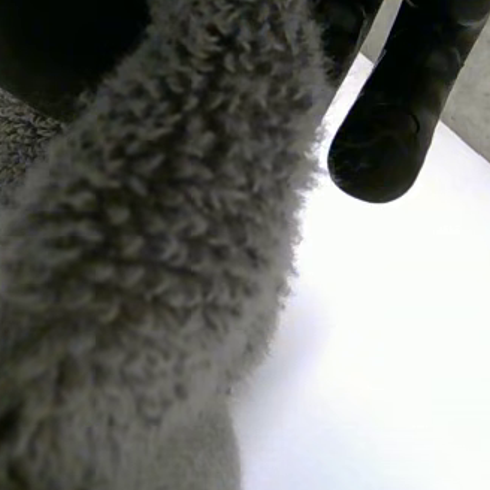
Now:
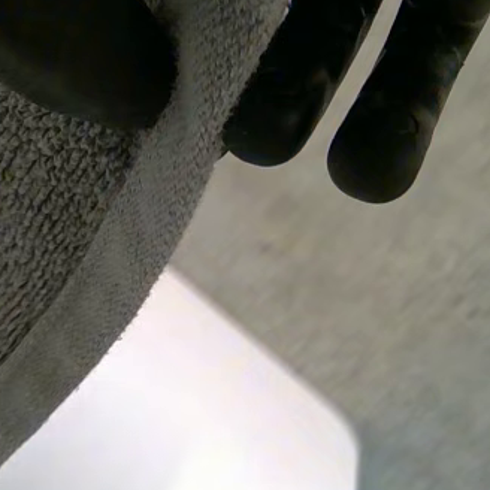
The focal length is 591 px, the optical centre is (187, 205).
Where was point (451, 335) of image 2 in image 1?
out of view
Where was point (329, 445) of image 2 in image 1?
out of view
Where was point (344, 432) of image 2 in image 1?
out of view
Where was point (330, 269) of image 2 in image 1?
out of view
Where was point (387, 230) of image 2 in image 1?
out of view
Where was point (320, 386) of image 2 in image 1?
out of view
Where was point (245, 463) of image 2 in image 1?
out of view
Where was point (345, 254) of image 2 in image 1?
out of view
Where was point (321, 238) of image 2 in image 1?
out of view
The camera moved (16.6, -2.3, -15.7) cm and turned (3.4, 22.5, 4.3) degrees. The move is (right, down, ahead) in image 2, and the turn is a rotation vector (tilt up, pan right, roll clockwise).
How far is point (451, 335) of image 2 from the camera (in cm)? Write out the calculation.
Match in image 1: out of view, so can't triangulate
Estimated depth ≈ 69.3 cm
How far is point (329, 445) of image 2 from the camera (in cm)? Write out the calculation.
Match in image 1: out of view, so can't triangulate
Estimated depth ≈ 66.9 cm
